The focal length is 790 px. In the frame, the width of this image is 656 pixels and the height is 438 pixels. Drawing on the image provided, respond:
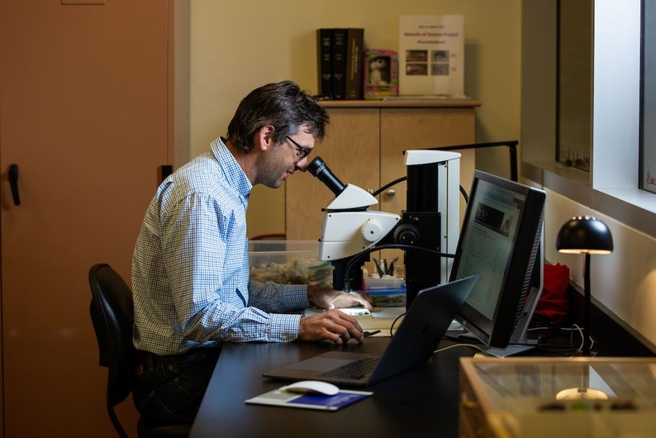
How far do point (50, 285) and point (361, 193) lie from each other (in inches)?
72.0

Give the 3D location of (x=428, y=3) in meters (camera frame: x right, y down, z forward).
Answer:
(0.48, -1.03, 3.76)

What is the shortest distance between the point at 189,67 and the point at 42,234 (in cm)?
107

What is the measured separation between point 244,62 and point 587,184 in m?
1.96

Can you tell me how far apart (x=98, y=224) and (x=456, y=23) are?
6.11 ft

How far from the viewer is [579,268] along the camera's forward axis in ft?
7.48

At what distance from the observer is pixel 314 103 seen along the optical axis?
232 cm

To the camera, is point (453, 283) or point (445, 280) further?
point (445, 280)

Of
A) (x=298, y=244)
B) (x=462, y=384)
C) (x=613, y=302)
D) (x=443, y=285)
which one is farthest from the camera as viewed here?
(x=298, y=244)

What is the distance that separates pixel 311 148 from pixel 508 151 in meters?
1.70

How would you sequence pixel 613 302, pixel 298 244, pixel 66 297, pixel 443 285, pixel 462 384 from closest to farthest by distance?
pixel 462 384, pixel 443 285, pixel 613 302, pixel 298 244, pixel 66 297

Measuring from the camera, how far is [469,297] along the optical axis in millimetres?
1841

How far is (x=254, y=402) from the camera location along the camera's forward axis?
1.44 metres

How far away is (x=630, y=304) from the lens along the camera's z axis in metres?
1.85

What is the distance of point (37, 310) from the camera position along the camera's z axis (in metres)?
3.39

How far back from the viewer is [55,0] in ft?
10.8

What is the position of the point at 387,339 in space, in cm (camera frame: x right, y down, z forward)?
(15, 31, 199)

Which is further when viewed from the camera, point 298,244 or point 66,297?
point 66,297

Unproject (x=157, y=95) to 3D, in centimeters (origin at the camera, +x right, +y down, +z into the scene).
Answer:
(-73, -53, 336)

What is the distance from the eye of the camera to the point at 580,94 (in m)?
3.04

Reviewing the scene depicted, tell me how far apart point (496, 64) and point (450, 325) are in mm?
2033

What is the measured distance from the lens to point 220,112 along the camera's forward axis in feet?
12.5
